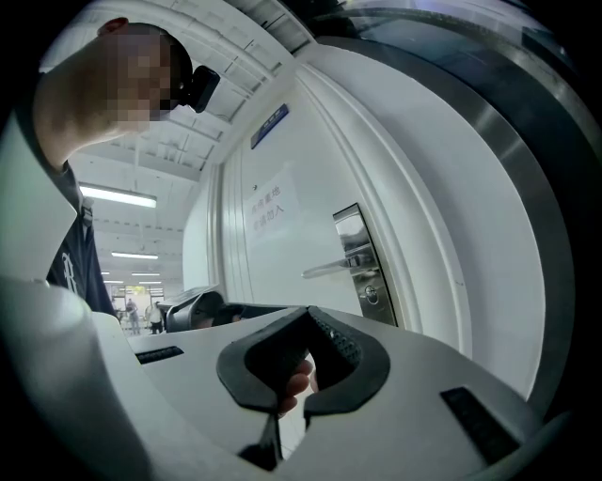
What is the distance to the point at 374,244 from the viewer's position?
277mm

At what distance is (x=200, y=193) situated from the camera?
122.4cm

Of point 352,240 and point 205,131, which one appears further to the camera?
point 205,131

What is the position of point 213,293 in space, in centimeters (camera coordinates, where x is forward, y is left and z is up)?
(12.7, 9.2, -5.8)

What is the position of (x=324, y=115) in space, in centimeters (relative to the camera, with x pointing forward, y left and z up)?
(35.5, -6.6, 37.9)

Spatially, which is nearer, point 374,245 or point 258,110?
point 374,245

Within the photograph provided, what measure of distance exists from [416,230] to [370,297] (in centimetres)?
16.0

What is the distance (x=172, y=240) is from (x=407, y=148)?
3657 millimetres

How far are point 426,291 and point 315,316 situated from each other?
21.3 centimetres

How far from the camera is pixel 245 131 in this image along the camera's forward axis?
2.570 ft

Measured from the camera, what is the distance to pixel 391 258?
0.231 metres

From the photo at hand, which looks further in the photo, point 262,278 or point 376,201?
point 262,278

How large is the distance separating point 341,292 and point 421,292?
0.172 m

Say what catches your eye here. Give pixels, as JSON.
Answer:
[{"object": "plate", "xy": [360, 266]}]

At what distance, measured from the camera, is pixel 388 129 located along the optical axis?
0.234m

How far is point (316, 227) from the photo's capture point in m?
0.374

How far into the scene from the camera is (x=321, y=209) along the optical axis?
371mm

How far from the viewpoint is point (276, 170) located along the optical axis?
1.690 ft
